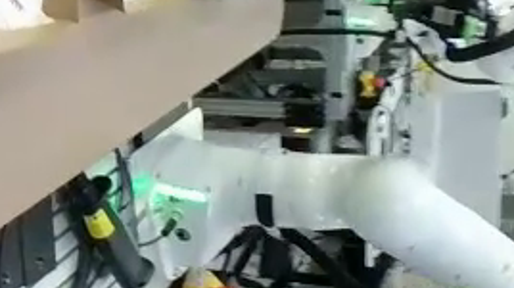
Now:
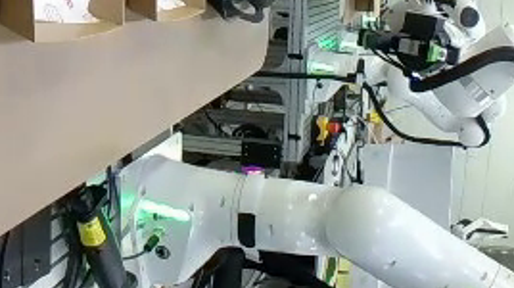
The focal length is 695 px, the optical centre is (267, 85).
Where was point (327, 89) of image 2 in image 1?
[368, 44]
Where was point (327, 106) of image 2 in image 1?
[370, 60]
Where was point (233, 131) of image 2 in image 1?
[277, 91]
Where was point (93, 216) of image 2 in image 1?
[97, 207]
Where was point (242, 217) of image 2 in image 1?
[259, 198]
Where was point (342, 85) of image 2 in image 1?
[383, 40]
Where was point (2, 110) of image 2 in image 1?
out of view
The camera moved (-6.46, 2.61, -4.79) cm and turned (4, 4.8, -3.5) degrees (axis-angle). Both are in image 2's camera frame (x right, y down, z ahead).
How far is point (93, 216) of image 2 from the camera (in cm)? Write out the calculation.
In image 1: (97, 207)
Lens distortion: too large to triangulate
Depth ≈ 80.9 cm
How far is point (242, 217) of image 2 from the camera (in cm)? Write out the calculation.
In image 1: (259, 198)
Lens distortion: small
Without the rotation = (259, 198) rotated by (-4, -4.8, 3.5) degrees = (192, 247)
Disparity in x = 192 − 242 = -50 px
Pixels from centre = 192 − 267 = -75 px
Depth = (focal length × move right − pixels from centre × move ahead) ÷ disparity = (695 × (-6.46) − (-75) × (-4.79)) ÷ (-50) = (-4489.7 − 359.25) ÷ (-50) = -4848.95 ÷ (-50) = 97.0 cm
